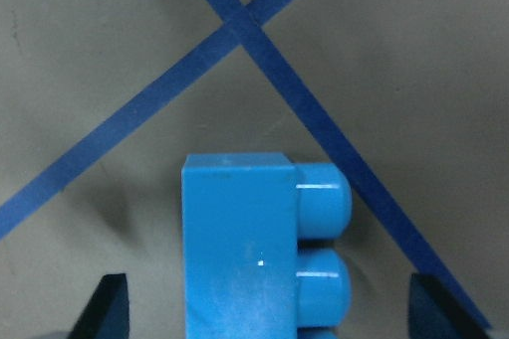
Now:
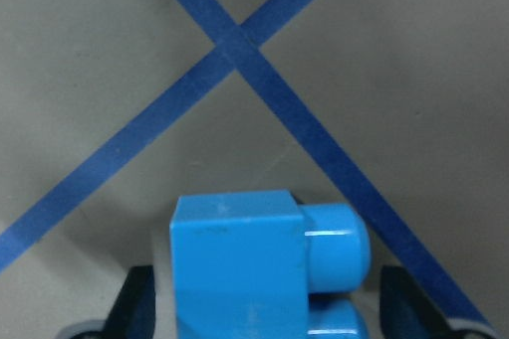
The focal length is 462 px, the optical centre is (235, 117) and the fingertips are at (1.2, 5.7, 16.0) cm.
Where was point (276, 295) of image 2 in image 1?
[269, 236]
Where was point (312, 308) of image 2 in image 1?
[300, 253]
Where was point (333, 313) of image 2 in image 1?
[318, 258]
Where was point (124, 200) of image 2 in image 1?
[139, 156]
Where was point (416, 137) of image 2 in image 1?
[396, 111]
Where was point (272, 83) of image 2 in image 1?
[272, 57]
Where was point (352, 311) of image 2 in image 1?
[335, 257]
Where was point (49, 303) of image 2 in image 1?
[68, 247]
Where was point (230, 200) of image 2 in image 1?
[232, 156]
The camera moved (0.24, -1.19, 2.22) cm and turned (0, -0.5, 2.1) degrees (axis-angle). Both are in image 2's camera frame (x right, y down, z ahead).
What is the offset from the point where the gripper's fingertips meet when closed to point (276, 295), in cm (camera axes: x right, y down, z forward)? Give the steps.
In image 1: (269, 236)
Lens distortion: small
Without the rotation = (269, 236) rotated by (0, 0.5, -2.1) degrees = (277, 235)
Disparity in y = 235 − 295 = -60 px
Pixels from centre = 235 − 117 = 118 px
Depth = (focal length × move down − pixels from centre × move ahead) / disparity = (462 × (-1.19) − 118 × 2.22) / (-60) = (-549.78 − 261.96) / (-60) = -811.74 / (-60) = 13.5 cm
Right of the camera = (x − centre x) × depth / focal length = (276 − 235) × 13.5 / 462 = 1.2 cm
Down from the camera = (y − centre y) × depth / focal length = (295 − 117) × 13.5 / 462 = 5.2 cm
From the fingertips = (right, down, depth) − fingertips = (1.2, 5.2, 13.5) − (1.2, 5.7, 16.0) = (0.0, -0.5, -2.5) cm
Between the fingers? yes
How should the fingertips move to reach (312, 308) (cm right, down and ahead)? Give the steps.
In image 1: (300, 253)
Lens distortion: small
Without the rotation = (300, 253) rotated by (0, 0.5, -2.1) degrees = (309, 251)
Disparity in y = 251 − 308 = -57 px
Pixels from centre = 251 − 117 = 134 px
Depth = (focal length × move down − pixels from centre × move ahead) / disparity = (462 × (-1.19) − 134 × 2.22) / (-57) = (-549.78 − 297.48) / (-57) = -847.26 / (-57) = 14.9 cm
Right of the camera = (x − centre x) × depth / focal length = (312 − 235) × 14.9 / 462 = 2.5 cm
Down from the camera = (y − centre y) × depth / focal length = (308 − 117) × 14.9 / 462 = 6.2 cm
From the fingertips = (right, down, depth) − fingertips = (2.5, 6.2, 14.9) − (1.2, 5.7, 16.0) = (1.3, 0.5, -1.1) cm
Between the fingers? yes
